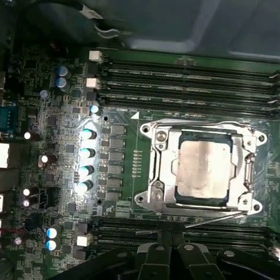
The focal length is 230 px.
> How far from the camera would you say the metal-framed socket at (160,140) is? Measure in mm.
182 mm
> Let me know whether the cpu at (203,169) is farther from the camera than 400 mm.
no
> So how far away from us is the spot at pixel (8,107) in this picture? Measure in mm.
189 mm
> How far is the spot at pixel (136,239) from where the picture was taken? Measure in mm.
182 mm
> Estimate how far from the lens the spot at pixel (251,89) is. Measure in mm.
182 mm
> Quick one: the spot at pixel (228,240) or the spot at pixel (181,252), which is farther out from the camera?
the spot at pixel (228,240)
> The spot at pixel (174,60): more than 270 mm from the lens or not?
no
> Judging from the image, how far is the spot at pixel (174,60) from the metal-framed socket at (160,140)? Measure in mm.
66 mm
